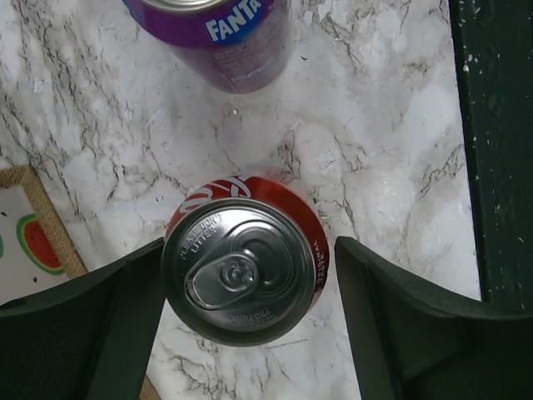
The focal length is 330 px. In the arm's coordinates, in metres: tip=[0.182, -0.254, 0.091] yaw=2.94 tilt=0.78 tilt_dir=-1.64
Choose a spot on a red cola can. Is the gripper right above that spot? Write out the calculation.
Red cola can: pixel (245, 264)
Spot straight below the gripper: (253, 244)
Error right in the image ≈ 0.004 m
Error up in the image ≈ 0.003 m
Image right, in the arm's axes = (cos(yaw), sin(yaw)) = (cos(2.94), sin(2.94)) = (-0.980, 0.200)
Image up, in the arm's axes = (-sin(yaw), cos(yaw)) = (-0.200, -0.980)
Move = error right × image right + error up × image up = 0.004 × (-0.980, 0.200) + 0.003 × (-0.200, -0.980) = (-0.005, -0.002) m
Goal = tip + move = (0.182, -0.254) + (-0.005, -0.002) = (0.177, -0.256) m
Length of the move = √((-0.005)² + (-0.002)²) = 0.005 m
Lined up (within 0.02 m)? 0.005 < 0.02, so yes
